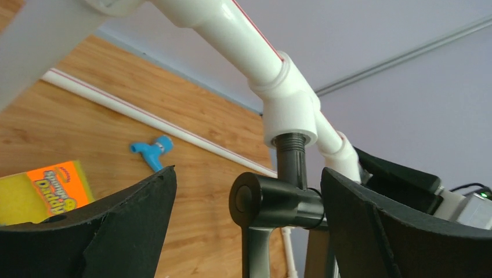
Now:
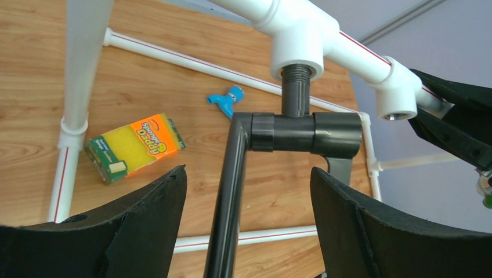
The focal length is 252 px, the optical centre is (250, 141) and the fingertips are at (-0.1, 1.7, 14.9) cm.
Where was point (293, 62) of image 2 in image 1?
[295, 131]
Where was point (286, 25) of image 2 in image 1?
[290, 93]
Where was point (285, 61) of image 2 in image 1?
[288, 129]
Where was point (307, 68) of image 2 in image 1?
[304, 137]
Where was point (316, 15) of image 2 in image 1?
[307, 88]
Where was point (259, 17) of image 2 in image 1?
[266, 81]
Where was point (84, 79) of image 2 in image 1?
out of view
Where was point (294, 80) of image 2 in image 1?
[294, 148]
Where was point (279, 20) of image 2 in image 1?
[283, 88]
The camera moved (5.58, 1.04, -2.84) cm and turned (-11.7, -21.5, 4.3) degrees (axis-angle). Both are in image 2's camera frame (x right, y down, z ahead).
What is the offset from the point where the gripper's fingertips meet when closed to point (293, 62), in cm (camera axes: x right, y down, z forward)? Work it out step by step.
Same point in image 1: (295, 131)
Lens distortion: small
Without the rotation = (295, 131) rotated by (11.7, 21.5, -4.3) degrees = (406, 64)
Disparity in x = 406 − 293 = 113 px
Pixels from centre = 406 − 250 = 156 px
Depth = (focal length × move right − pixels from centre × move ahead) / disparity = (252 × 5.58 − 156 × (-2.84)) / 113 = (1406.16 − (-443.04)) / 113 = 1849.2 / 113 = 16.4 cm
Right of the camera = (x − centre x) × depth / focal length = (293 − 250) × 16.4 / 252 = 2.8 cm
Down from the camera = (y − centre y) × depth / focal length = (62 − 141) × 16.4 / 252 = -5.1 cm
From the fingertips = (right, down, depth) − fingertips = (2.8, -5.1, 16.4) − (-0.1, 1.7, 14.9) = (2.9, -6.8, 1.5) cm
Between the fingers? no
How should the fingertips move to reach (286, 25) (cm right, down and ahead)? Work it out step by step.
Same point in image 1: (290, 93)
Lens distortion: small
Without the rotation = (290, 93) rotated by (11.7, 21.5, -4.3) degrees = (399, 16)
Disparity in x = 399 − 286 = 113 px
Pixels from centre = 399 − 250 = 149 px
Depth = (focal length × move right − pixels from centre × move ahead) / disparity = (252 × 5.58 − 149 × (-2.84)) / 113 = (1406.16 − (-423.16)) / 113 = 1829.32 / 113 = 16.2 cm
Right of the camera = (x − centre x) × depth / focal length = (286 − 250) × 16.2 / 252 = 2.3 cm
Down from the camera = (y − centre y) × depth / focal length = (25 − 141) × 16.2 / 252 = -7.5 cm
From the fingertips = (right, down, depth) − fingertips = (2.3, -7.5, 16.2) − (-0.1, 1.7, 14.9) = (2.4, -9.2, 1.3) cm
Between the fingers? no
